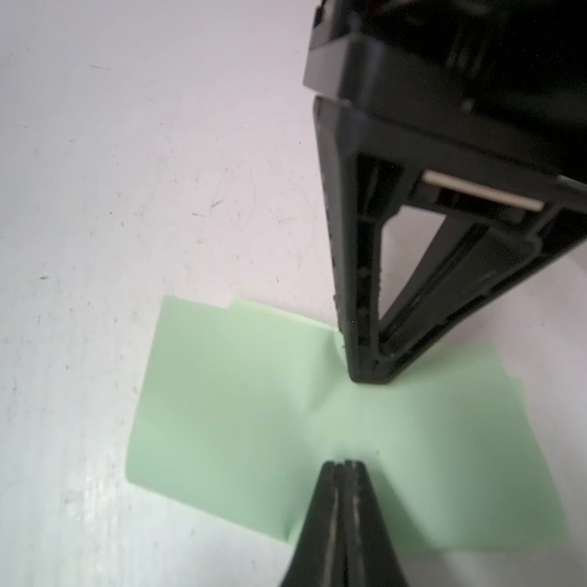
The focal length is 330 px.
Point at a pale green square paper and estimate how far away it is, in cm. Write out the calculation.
Location: (251, 406)
Endpoints: (139, 397), (551, 476)
Size in the image = √((551 - 139)² + (476 - 397)²) = 420 px
True size ≈ 13.7 cm
Distance = focal length · true size / size in the image = 330 · 13.7 / 420 = 10.8 cm
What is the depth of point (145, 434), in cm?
10.2
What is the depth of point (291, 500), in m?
0.10
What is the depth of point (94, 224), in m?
0.14
